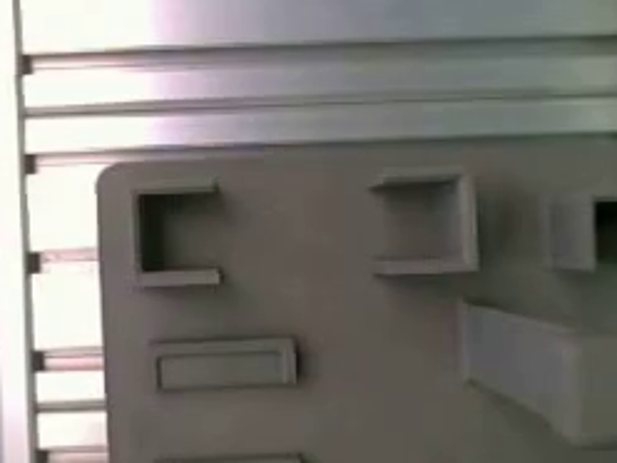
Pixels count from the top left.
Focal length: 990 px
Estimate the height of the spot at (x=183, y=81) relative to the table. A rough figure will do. 0 cm.
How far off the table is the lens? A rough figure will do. 40 cm.
